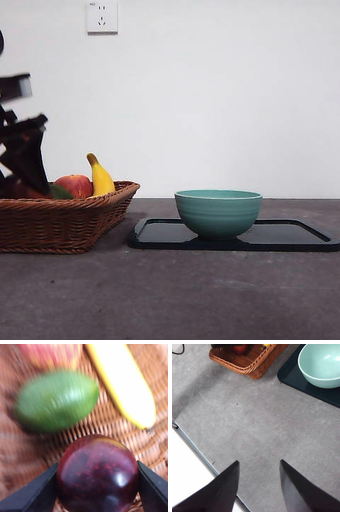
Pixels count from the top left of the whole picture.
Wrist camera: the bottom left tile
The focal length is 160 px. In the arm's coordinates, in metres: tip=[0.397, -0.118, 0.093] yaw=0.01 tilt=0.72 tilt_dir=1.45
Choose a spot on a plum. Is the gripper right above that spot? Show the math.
Plum: pixel (97, 473)
Spot straight below the gripper: (99, 466)
Error right in the image ≈ -0.005 m
Error up in the image ≈ -0.008 m
Image right, in the arm's axes = (cos(yaw), sin(yaw)) = (cos(0.01), sin(0.01)) = (1.000, 0.010)
Image up, in the arm's axes = (-sin(yaw), cos(yaw)) = (-0.010, 1.000)
Move = error right × image right + error up × image up = -0.005 × (1.000, 0.010) + (-0.008) × (-0.010, 1.000) = (-0.005, -0.008) m
New position = tip + move = (0.397, -0.118) + (-0.005, -0.008) = (0.392, -0.126) m
Length of the move = √((-0.005)² + (-0.008)²) = 0.009 m
Lined up (within 0.02 m)? 0.009 < 0.02, so yes
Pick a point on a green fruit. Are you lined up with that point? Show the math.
Green fruit: pixel (57, 400)
Spot straight below the gripper: (99, 466)
Error right in the image ≈ -0.036 m
Error up in the image ≈ 0.057 m
Image right, in the arm's axes = (cos(yaw), sin(yaw)) = (cos(0.01), sin(0.01)) = (1.000, 0.010)
Image up, in the arm's axes = (-sin(yaw), cos(yaw)) = (-0.010, 1.000)
Move = error right × image right + error up × image up = -0.036 × (1.000, 0.010) + 0.057 × (-0.010, 1.000) = (-0.037, 0.057) m
New position = tip + move = (0.397, -0.118) + (-0.037, 0.057) = (0.360, -0.061) m
Length of the move = √((-0.037)² + 0.057²) = 0.068 m
Lined up (within 0.02 m)? 0.068 ≥ 0.02, so no
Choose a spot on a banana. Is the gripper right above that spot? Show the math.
Banana: pixel (123, 386)
Spot straight below the gripper: (99, 466)
Error right in the image ≈ 0.028 m
Error up in the image ≈ 0.085 m
Image right, in the arm's axes = (cos(yaw), sin(yaw)) = (cos(0.01), sin(0.01)) = (1.000, 0.010)
Image up, in the arm's axes = (-sin(yaw), cos(yaw)) = (-0.010, 1.000)
Move = error right × image right + error up × image up = 0.028 × (1.000, 0.010) + 0.085 × (-0.010, 1.000) = (0.027, 0.085) m
New position = tip + move = (0.397, -0.118) + (0.027, 0.085) = (0.424, -0.033) m
Length of the move = √(0.027² + 0.085²) = 0.089 m
Lined up (within 0.02 m)? 0.089 ≥ 0.02, so no
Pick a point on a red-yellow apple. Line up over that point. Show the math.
Red-yellow apple: pixel (50, 354)
Spot straight below the gripper: (99, 466)
Error right in the image ≈ -0.046 m
Error up in the image ≈ 0.104 m
Image right, in the arm's axes = (cos(yaw), sin(yaw)) = (cos(0.01), sin(0.01)) = (1.000, 0.010)
Image up, in the arm's axes = (-sin(yaw), cos(yaw)) = (-0.010, 1.000)
Move = error right × image right + error up × image up = -0.046 × (1.000, 0.010) + 0.104 × (-0.010, 1.000) = (-0.047, 0.104) m
New position = tip + move = (0.397, -0.118) + (-0.047, 0.104) = (0.350, -0.014) m
Length of the move = √((-0.047)² + 0.104²) = 0.114 m
Lined up before moving (within 0.02 m)? 0.114 ≥ 0.02, so no
